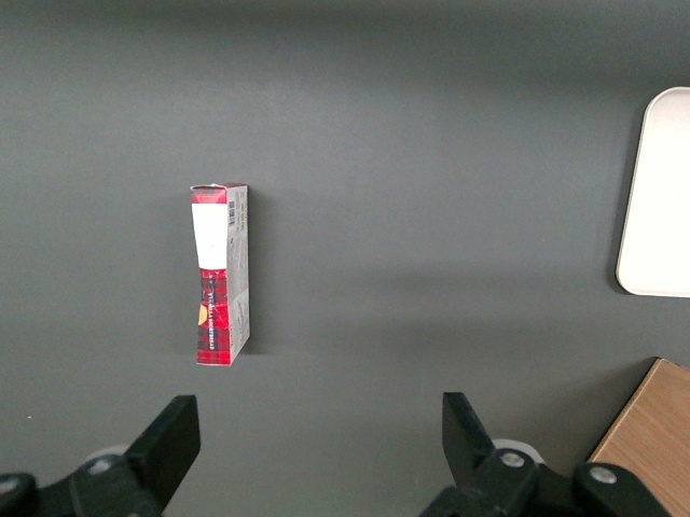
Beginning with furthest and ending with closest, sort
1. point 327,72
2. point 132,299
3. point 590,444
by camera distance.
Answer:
point 590,444 → point 132,299 → point 327,72

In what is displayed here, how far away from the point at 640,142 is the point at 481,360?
13.51 inches

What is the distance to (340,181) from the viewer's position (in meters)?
0.53

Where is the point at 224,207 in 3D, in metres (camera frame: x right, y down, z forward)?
(-0.129, -0.059, 0.436)

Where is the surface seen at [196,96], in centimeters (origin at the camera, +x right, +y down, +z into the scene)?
(-18.4, -20.4, 50.5)

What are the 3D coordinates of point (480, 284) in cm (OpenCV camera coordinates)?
(17.6, 2.8, 55.6)

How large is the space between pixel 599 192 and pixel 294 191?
39.1cm

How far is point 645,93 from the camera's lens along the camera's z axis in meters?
0.51

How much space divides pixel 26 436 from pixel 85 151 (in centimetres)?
42.0

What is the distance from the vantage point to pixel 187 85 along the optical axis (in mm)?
503

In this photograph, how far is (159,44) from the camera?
1.621ft

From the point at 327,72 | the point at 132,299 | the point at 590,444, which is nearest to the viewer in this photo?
the point at 327,72

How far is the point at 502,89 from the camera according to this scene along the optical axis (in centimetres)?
50.6

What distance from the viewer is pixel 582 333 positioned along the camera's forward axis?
57.2 cm

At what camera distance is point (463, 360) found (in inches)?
22.81

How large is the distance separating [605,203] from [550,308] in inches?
6.05

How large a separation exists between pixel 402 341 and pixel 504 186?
24.3 centimetres

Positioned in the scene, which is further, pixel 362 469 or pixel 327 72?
pixel 362 469

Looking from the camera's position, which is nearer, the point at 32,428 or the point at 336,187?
the point at 336,187

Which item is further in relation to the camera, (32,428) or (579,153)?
(32,428)

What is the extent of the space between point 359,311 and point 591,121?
1.238 feet

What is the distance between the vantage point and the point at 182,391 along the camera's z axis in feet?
1.95

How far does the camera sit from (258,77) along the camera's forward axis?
50.2 centimetres
